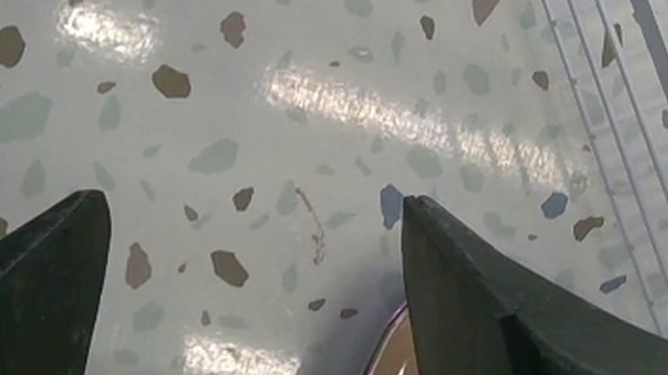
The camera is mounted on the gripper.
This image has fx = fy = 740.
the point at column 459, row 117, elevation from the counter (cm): 0.0
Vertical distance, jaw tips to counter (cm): 20.6
